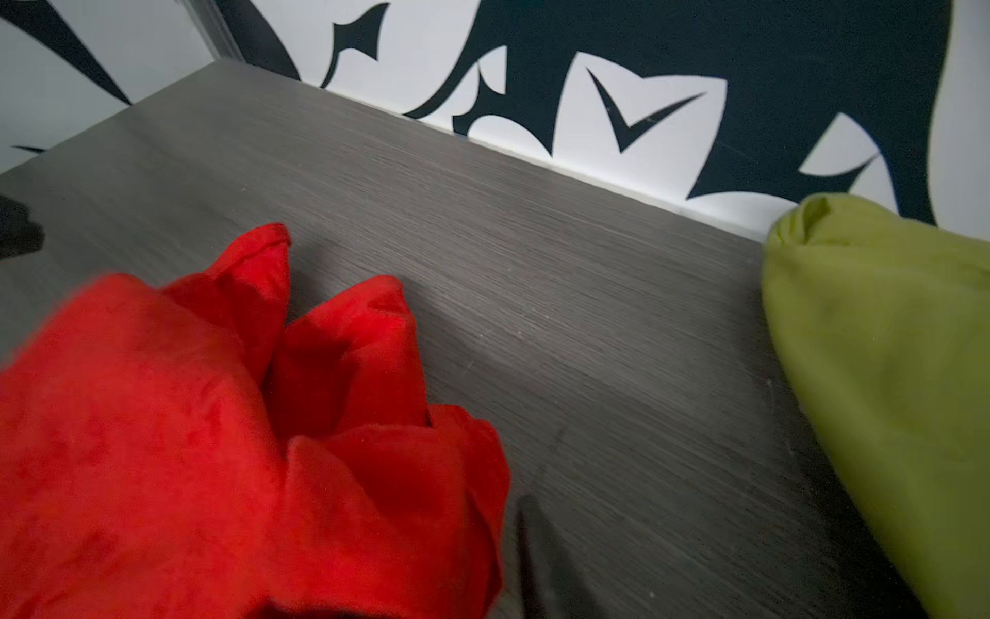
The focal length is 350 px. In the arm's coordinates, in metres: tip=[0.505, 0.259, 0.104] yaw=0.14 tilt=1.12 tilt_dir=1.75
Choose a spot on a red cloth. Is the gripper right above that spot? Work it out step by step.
Red cloth: pixel (204, 488)
Where the gripper would land: (486, 545)
Error right in the image ≈ -0.076 m
Error up in the image ≈ 0.007 m
Image right, in the arm's axes = (cos(yaw), sin(yaw)) = (cos(0.14), sin(0.14)) = (0.990, 0.140)
Image up, in the arm's axes = (-sin(yaw), cos(yaw)) = (-0.140, 0.990)
Move = error right × image right + error up × image up = -0.076 × (0.990, 0.140) + 0.007 × (-0.140, 0.990) = (-0.076, -0.004) m
Goal = tip + move = (0.505, 0.259) + (-0.076, -0.004) = (0.429, 0.255) m
Distance to move = √((-0.076)² + (-0.004)²) = 0.076 m
Lined up (within 0.02 m)? 0.076 ≥ 0.02, so no
